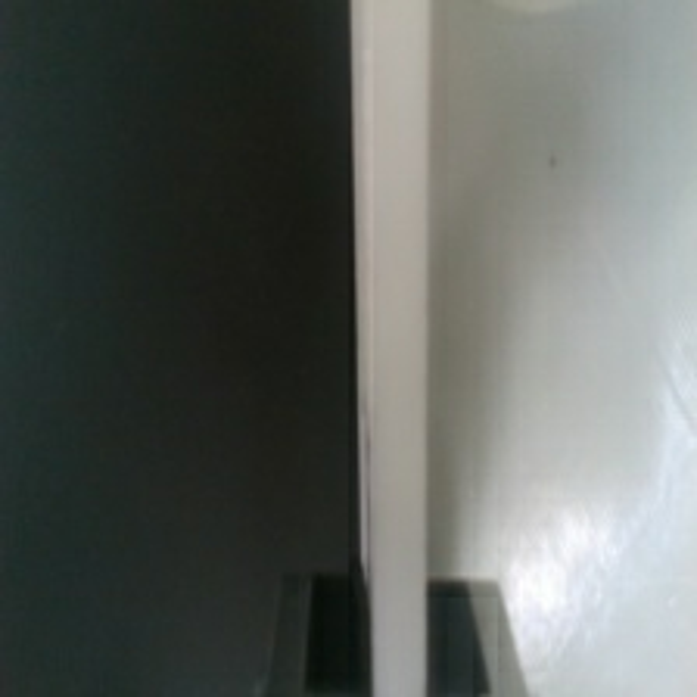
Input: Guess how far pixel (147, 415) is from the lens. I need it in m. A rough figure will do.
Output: approximately 0.12 m
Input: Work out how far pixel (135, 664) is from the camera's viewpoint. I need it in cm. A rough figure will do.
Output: approximately 13 cm
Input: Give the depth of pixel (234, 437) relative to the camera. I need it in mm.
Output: approximately 122 mm
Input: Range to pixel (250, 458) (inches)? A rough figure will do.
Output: approximately 5 in
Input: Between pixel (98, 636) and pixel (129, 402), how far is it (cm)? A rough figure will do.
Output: approximately 4 cm
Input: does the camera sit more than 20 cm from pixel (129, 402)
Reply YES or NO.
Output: NO
